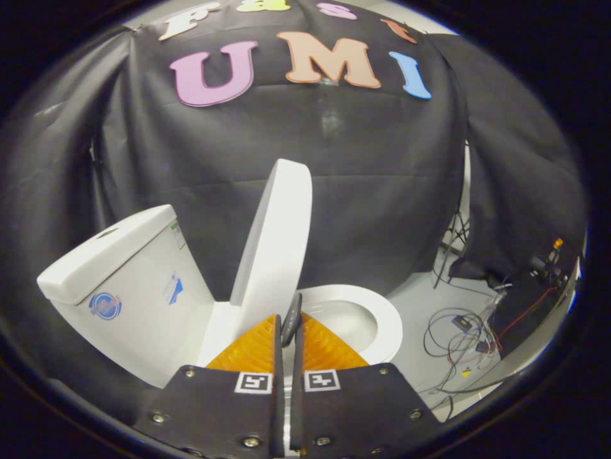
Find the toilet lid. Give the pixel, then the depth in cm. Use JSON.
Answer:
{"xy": [276, 240], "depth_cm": 13.1}

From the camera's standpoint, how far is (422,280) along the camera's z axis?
120.9 centimetres

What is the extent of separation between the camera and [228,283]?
0.83 metres

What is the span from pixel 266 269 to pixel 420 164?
2.815 feet

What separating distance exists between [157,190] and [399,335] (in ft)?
2.99

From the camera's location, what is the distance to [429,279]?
120.9 centimetres

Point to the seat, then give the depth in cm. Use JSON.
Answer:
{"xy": [384, 319], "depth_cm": 42.1}

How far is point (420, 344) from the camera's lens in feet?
2.37

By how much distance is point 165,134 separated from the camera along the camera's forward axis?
22.08 inches

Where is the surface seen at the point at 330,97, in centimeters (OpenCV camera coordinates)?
(10.0, -54.4, 60.4)

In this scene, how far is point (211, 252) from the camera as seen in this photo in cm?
75.9

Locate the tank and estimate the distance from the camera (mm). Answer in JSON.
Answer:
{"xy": [129, 280], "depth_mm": 215}

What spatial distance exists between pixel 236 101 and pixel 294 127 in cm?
23.6

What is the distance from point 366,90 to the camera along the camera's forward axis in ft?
1.97

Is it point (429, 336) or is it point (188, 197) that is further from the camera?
point (429, 336)

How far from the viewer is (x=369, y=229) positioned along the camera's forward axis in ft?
2.66

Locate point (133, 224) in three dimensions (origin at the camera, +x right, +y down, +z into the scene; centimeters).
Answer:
(-31.0, -1.6, 28.6)

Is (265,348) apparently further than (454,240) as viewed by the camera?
No

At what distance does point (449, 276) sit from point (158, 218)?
1621 millimetres

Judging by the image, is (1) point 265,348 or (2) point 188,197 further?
(2) point 188,197
